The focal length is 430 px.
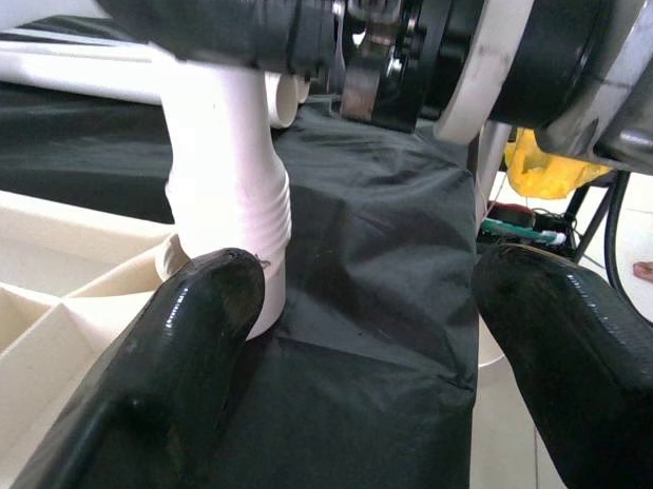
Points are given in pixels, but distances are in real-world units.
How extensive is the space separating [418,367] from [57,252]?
0.656ft

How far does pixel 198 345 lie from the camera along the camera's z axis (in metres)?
0.066

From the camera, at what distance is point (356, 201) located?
0.295m

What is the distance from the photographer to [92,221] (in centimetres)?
21.7

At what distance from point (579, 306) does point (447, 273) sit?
0.186 m

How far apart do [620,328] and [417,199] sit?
0.793ft

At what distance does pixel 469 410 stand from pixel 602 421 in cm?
14.3

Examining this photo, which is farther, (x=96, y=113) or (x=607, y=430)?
(x=96, y=113)

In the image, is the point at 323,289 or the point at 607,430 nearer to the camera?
the point at 607,430

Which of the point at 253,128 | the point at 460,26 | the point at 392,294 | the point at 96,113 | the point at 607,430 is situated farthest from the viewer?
the point at 96,113

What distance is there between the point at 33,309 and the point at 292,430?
0.399 ft

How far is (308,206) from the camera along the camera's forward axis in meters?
0.289

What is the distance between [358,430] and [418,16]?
0.507ft

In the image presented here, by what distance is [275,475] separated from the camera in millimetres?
163

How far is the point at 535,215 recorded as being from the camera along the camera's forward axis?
880 millimetres

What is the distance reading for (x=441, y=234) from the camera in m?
0.274

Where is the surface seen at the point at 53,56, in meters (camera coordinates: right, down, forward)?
(-0.246, -0.170, 0.385)

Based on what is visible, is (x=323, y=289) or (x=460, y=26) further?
(x=323, y=289)

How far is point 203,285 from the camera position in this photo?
7.6 cm

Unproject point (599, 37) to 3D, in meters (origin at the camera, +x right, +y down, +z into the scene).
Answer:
(0.057, -0.043, 0.086)

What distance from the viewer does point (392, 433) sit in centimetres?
17.8

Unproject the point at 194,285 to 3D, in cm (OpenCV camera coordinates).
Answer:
(-2.3, 0.7, 7.5)

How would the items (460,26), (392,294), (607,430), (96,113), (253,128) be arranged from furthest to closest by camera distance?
1. (96,113)
2. (392,294)
3. (253,128)
4. (460,26)
5. (607,430)
